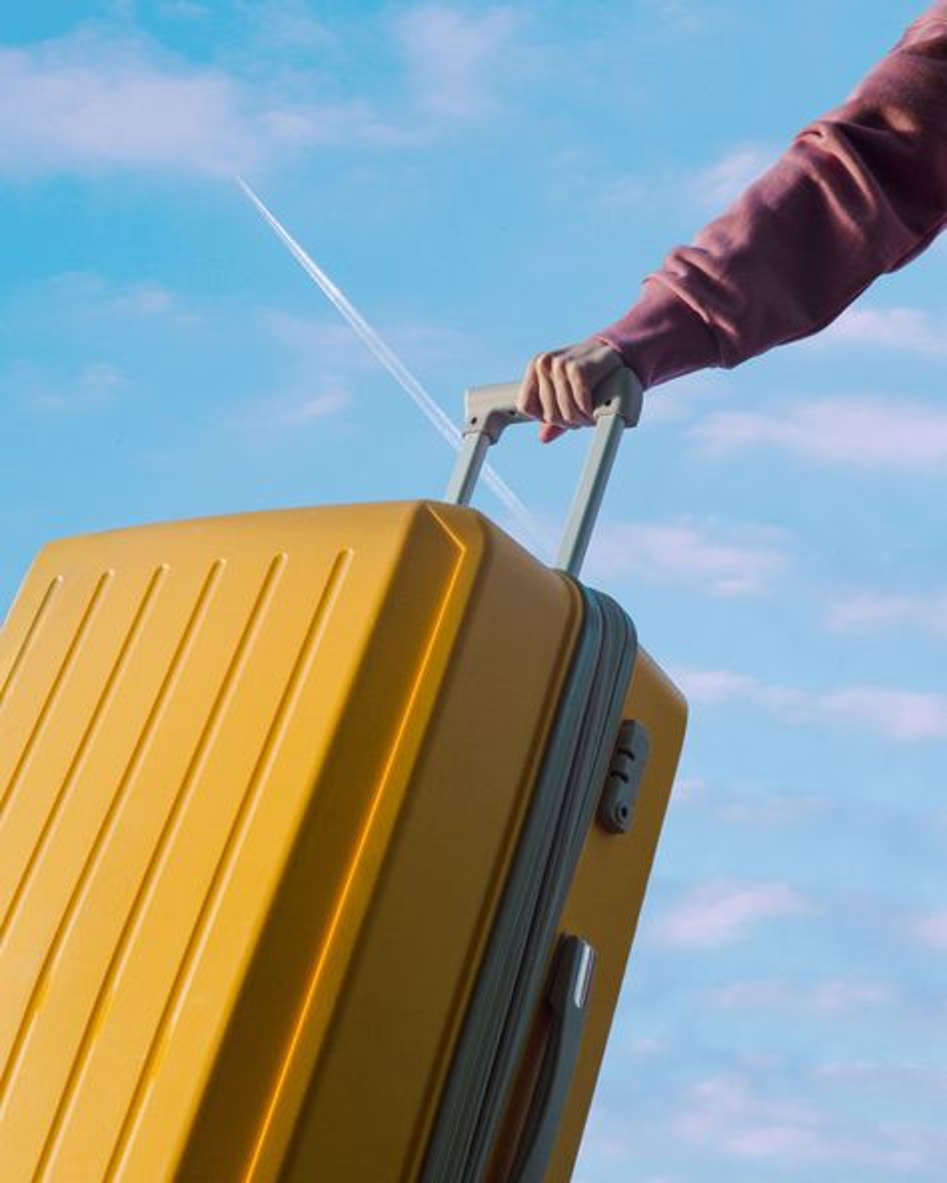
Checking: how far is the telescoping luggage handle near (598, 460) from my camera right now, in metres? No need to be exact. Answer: approximately 2.4 meters
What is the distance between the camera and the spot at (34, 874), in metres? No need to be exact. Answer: approximately 2.3 meters
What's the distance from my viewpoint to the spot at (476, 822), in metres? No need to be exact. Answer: approximately 2.2 meters
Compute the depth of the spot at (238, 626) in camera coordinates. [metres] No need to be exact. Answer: approximately 2.3 meters
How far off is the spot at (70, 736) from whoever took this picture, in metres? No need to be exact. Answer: approximately 2.4 meters
